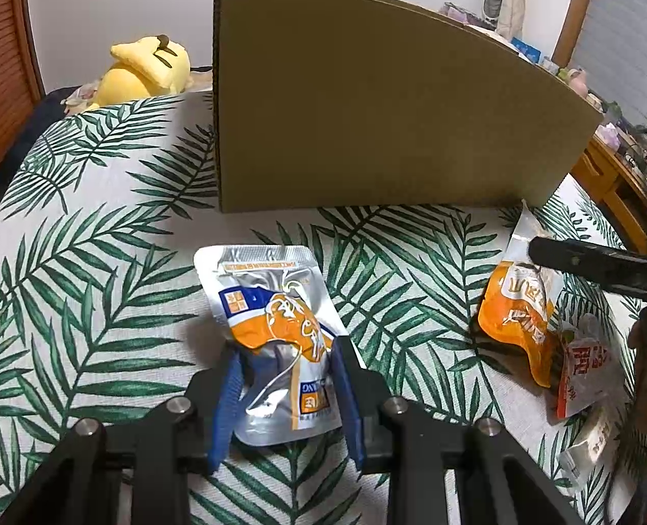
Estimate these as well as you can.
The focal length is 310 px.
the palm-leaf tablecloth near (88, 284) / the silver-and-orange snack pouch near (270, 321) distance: 4.0 inches
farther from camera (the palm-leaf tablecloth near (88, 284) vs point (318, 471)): the palm-leaf tablecloth near (88, 284)
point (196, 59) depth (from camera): 57.5 inches
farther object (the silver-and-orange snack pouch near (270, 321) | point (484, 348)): point (484, 348)
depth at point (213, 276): 4.3 inches
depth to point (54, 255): 5.0 inches
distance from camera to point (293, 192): 6.8 inches
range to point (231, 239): 6.3 inches
